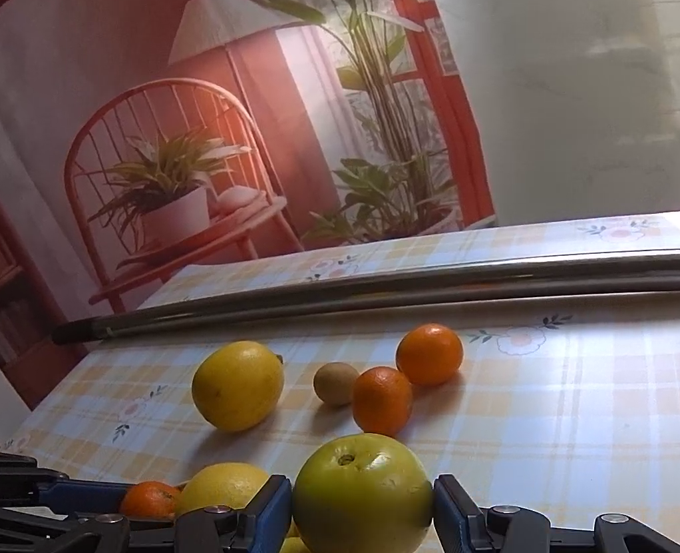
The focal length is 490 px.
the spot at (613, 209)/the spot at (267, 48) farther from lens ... The spot at (613, 209).
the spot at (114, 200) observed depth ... 93.1 cm.
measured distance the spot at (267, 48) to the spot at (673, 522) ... 102.4 cm.
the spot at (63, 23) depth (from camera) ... 78.9 cm.
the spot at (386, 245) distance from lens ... 52.2 cm.
